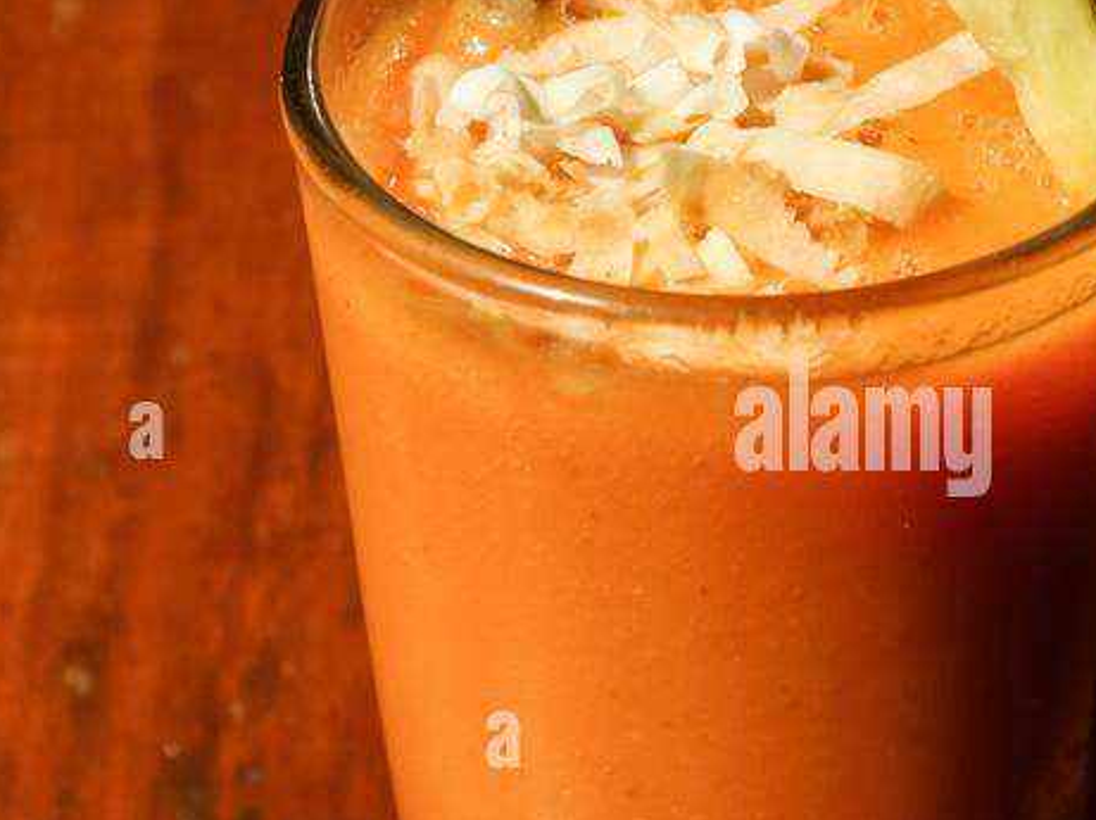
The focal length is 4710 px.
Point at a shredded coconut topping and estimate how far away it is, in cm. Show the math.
Location: (671, 131)
Endpoints: (407, 131), (968, 79)
Apparent size = √((968 − 407)² + (131 − 79)²) = 563 px
Actual size ≈ 5.0 cm
Distance from the camera = focal length × actual size / apparent size = 4710 × 5.0 / 563 = 41.8 cm
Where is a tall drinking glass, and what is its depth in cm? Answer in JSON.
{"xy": [747, 695], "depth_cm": 42.1}
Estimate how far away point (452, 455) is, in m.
0.419
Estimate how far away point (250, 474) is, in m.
0.559
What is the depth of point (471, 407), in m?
0.413
